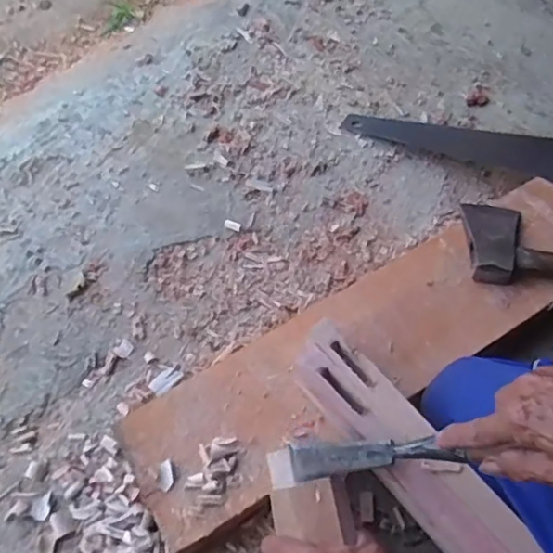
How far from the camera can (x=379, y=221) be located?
0.858 metres

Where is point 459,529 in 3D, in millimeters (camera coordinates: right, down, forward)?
(167, 227, 543)

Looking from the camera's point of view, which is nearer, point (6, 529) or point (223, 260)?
point (6, 529)

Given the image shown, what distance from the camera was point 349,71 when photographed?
39.50 inches

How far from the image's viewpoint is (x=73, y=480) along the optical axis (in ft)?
2.295

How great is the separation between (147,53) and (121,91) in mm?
99

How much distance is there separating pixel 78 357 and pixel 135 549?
0.239 metres

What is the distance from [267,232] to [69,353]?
297 millimetres

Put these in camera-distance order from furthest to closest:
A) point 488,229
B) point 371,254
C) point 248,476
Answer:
point 371,254 → point 488,229 → point 248,476

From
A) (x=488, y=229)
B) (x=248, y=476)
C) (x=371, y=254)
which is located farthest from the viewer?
(x=371, y=254)

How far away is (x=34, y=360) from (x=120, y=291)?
0.420ft

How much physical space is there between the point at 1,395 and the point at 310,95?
61.1 centimetres

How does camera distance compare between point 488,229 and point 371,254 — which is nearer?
point 488,229

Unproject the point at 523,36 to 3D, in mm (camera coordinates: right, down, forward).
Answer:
(442, -427, 1043)

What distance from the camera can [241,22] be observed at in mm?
1060

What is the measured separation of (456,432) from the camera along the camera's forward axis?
489mm

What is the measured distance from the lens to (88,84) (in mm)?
985

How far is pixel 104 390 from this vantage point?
0.754 meters

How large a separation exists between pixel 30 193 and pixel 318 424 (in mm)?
527

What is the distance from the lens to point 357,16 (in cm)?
106.9

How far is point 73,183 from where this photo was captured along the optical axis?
89.6 centimetres

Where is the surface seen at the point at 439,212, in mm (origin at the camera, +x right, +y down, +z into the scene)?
(237, -94, 862)
